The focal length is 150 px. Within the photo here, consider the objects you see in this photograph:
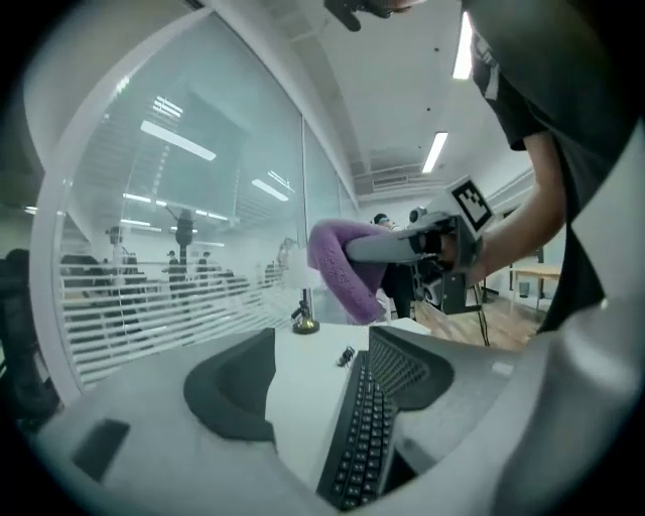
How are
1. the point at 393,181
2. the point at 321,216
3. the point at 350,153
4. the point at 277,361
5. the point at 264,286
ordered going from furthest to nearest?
the point at 393,181 > the point at 350,153 > the point at 321,216 > the point at 264,286 > the point at 277,361

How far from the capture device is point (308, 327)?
64.9 cm

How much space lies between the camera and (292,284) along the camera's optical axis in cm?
64.0

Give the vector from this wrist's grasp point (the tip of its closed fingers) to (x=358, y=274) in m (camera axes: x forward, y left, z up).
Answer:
(0.038, -0.027, 0.035)

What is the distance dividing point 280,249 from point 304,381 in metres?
0.602

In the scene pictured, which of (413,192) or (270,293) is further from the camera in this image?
(413,192)

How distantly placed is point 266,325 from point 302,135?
1401 mm

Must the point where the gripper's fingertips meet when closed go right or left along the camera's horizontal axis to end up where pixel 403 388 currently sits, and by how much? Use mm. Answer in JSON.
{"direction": "right", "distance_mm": 32}

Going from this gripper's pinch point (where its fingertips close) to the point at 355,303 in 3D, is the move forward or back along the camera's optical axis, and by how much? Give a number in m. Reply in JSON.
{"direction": "forward", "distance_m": 0.024}

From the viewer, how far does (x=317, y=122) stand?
1401mm

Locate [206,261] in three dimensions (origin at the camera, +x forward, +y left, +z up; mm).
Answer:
(414, 368, -16)

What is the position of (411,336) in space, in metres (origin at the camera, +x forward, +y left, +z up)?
(0.064, -0.044, -0.040)

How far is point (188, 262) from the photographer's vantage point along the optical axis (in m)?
0.360

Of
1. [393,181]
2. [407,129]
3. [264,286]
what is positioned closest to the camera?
[264,286]

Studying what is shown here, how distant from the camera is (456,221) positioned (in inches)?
4.70

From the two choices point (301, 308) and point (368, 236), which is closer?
point (368, 236)

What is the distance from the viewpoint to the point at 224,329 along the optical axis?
1.418 ft

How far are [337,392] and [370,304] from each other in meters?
0.319

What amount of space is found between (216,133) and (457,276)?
30.72 inches

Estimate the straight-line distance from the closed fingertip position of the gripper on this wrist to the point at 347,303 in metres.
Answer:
0.033

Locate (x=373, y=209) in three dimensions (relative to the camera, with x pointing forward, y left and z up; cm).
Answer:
(407.9, -143.3, 134.2)

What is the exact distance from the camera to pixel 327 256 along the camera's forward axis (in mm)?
150

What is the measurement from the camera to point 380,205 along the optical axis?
4023 millimetres

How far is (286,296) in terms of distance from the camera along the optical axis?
78.8 cm

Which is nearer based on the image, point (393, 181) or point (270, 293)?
point (270, 293)

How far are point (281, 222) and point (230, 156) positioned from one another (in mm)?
406

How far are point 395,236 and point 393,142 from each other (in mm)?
3550
